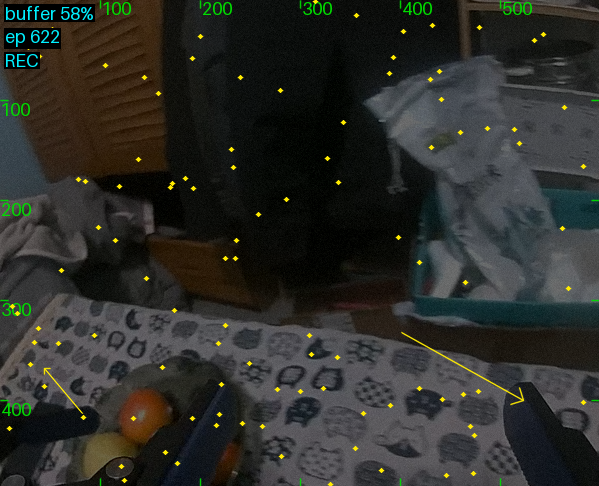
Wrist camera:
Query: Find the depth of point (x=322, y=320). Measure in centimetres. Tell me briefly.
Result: Point (x=322, y=320) has a depth from the camera of 79.7 cm.
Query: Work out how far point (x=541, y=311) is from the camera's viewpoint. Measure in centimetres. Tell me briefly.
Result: The z-distance from the camera to point (x=541, y=311) is 45.7 cm.
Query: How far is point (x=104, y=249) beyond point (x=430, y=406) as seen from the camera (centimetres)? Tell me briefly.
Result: Taking point (x=430, y=406) as the reference, point (x=104, y=249) is farther away by 56.4 cm.
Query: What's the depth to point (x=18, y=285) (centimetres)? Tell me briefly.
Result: The z-distance from the camera to point (x=18, y=285) is 63.4 cm.
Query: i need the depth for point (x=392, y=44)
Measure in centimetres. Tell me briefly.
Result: Looking through the camera, point (x=392, y=44) is about 55.5 cm away.
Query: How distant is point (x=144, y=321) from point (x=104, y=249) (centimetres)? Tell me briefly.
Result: Point (x=104, y=249) and point (x=144, y=321) sit about 44.5 cm from each other.
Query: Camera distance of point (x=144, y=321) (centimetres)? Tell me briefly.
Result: From where the picture was taken, point (x=144, y=321) is about 57.6 cm away.
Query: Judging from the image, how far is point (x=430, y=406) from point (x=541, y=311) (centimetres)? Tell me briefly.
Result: Point (x=430, y=406) and point (x=541, y=311) are 21.9 cm apart.
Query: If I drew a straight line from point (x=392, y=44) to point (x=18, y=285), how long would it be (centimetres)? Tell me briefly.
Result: The distance separating point (x=392, y=44) and point (x=18, y=285) is roughly 76.1 cm.
